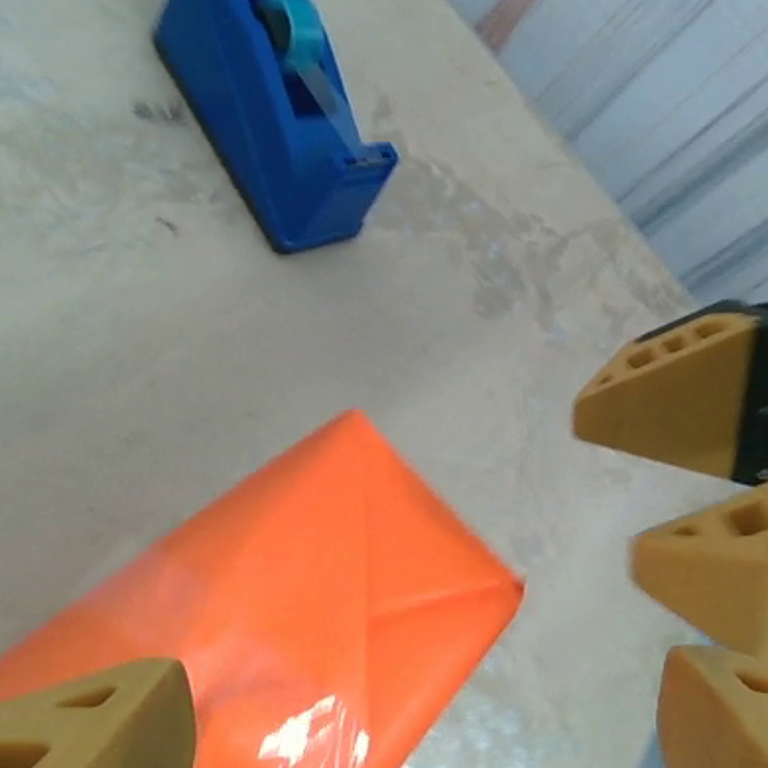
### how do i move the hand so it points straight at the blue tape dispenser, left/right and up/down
left: 8.8 cm and up: 6.5 cm

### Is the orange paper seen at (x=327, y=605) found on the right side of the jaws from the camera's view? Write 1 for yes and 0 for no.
0

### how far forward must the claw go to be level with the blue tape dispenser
about 35.2 cm

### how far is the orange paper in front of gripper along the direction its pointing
about 6.5 cm

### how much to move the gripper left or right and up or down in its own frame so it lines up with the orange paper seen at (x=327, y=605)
left: 2.1 cm and down: 4.4 cm

